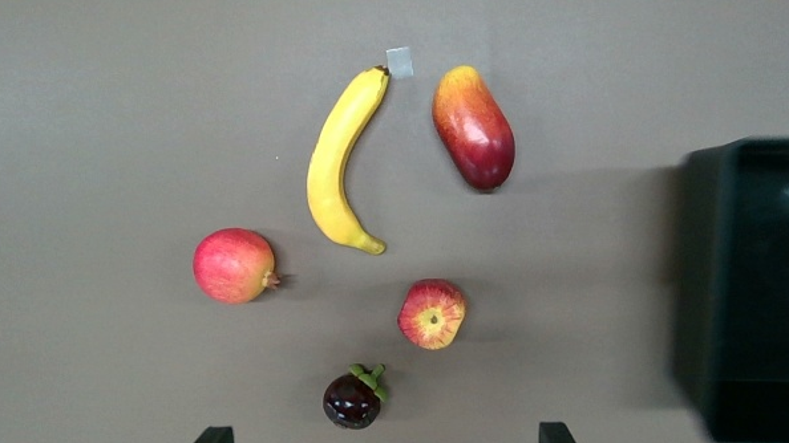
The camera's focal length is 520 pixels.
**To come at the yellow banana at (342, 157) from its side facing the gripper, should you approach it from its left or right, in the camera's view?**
right

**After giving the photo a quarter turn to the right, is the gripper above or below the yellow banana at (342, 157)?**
below

